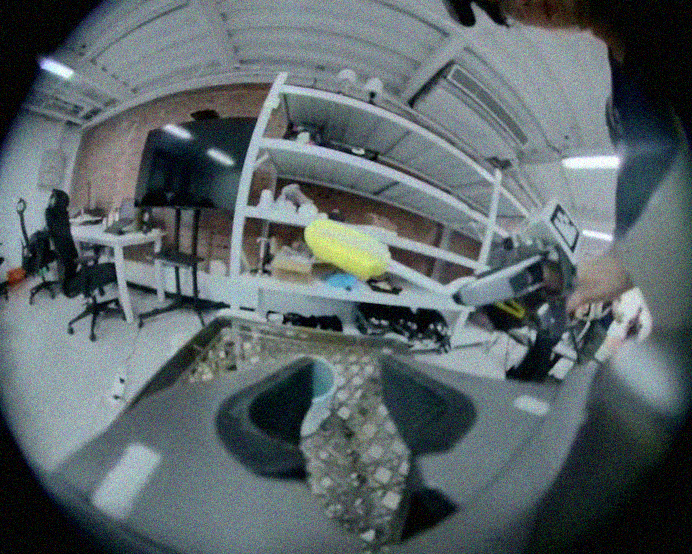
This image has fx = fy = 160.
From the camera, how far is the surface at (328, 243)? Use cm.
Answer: 16.1
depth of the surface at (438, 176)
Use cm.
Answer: 146.9
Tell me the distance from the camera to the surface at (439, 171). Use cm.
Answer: 134.9
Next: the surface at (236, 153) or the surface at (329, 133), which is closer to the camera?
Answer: surface at (236, 153)
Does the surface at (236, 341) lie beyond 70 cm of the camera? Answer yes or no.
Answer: No
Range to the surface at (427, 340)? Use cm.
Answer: 139.8
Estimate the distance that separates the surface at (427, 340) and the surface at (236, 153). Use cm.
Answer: 217.6
